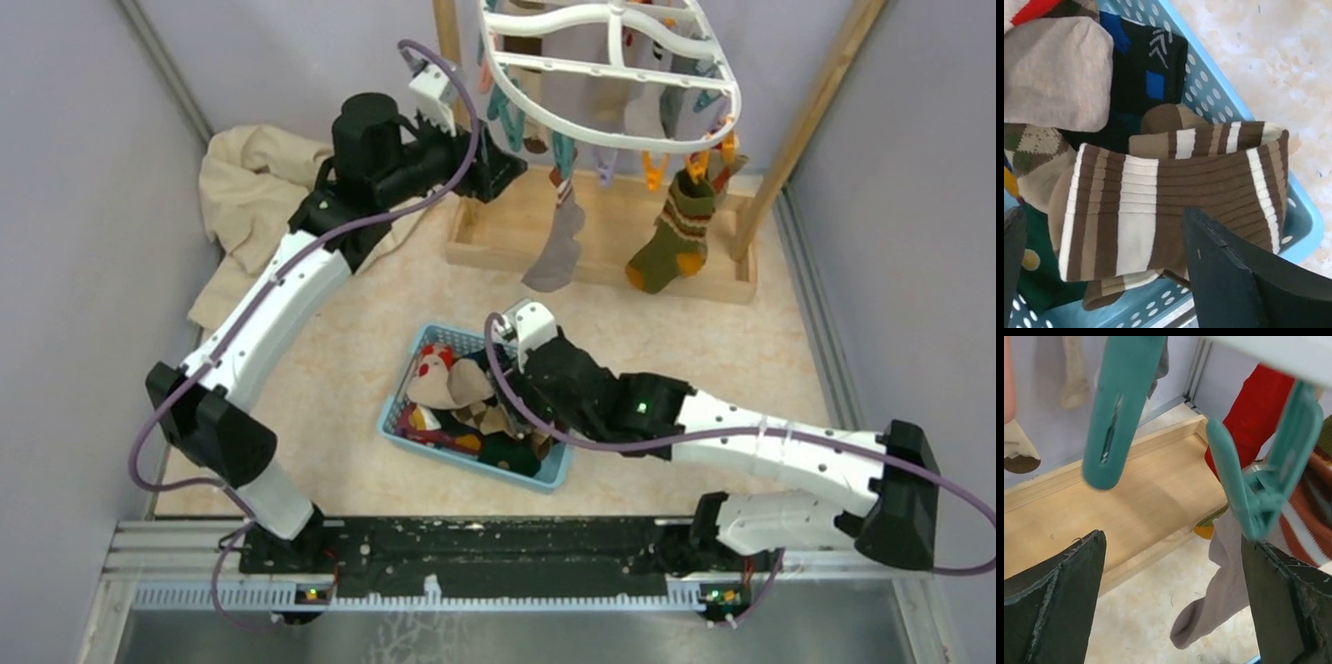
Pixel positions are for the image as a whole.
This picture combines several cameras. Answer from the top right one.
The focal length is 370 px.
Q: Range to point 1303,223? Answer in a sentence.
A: It's roughly 25.5 cm from the lens.
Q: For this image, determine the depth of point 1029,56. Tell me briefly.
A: Somewhere near 22.5 cm.
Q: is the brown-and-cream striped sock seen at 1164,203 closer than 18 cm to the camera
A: No
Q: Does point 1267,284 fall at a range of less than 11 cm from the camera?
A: Yes
